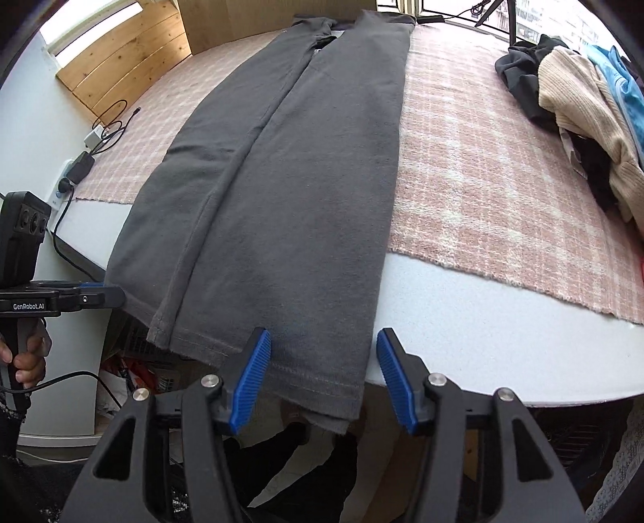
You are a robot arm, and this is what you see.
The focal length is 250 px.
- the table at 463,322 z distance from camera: 128 millimetres
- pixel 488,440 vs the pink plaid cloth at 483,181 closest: Pixel 488,440
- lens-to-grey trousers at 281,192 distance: 168 millimetres
